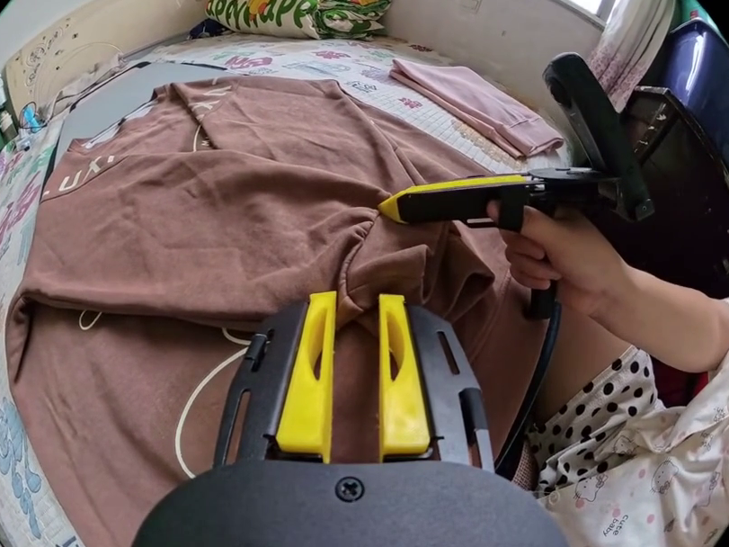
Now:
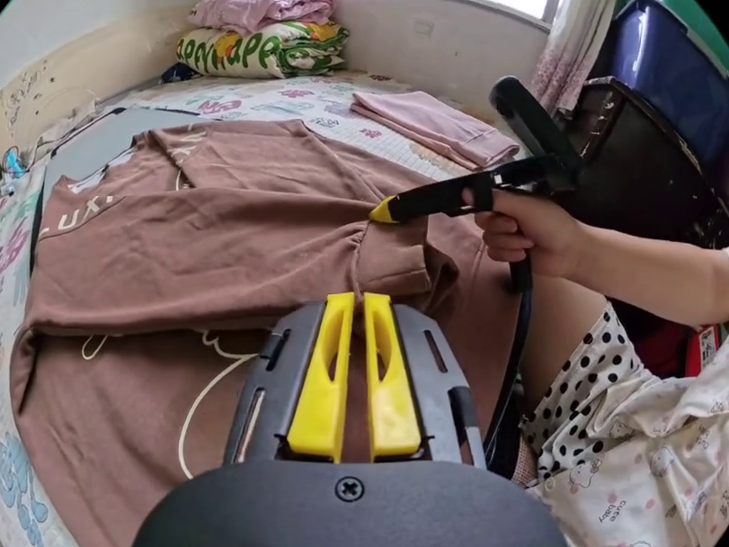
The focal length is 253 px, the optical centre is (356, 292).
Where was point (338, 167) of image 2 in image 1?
[372, 136]
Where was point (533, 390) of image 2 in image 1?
[548, 403]
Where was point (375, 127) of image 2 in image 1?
[415, 97]
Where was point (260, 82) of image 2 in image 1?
[293, 41]
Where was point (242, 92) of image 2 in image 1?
[274, 49]
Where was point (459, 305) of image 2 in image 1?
[495, 310]
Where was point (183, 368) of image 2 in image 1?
[184, 351]
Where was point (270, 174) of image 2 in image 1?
[297, 137]
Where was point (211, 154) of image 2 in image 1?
[235, 110]
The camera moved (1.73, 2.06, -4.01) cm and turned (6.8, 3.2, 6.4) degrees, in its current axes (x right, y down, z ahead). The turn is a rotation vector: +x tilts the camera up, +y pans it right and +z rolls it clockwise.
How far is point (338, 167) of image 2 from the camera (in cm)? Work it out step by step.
Same point in image 1: (372, 136)
Lens distortion: too large to triangulate
Depth by eye: about 48.3 cm
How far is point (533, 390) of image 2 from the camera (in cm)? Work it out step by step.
Same point in image 1: (548, 403)
Lens distortion: too large to triangulate
Depth by eye: about 42.7 cm
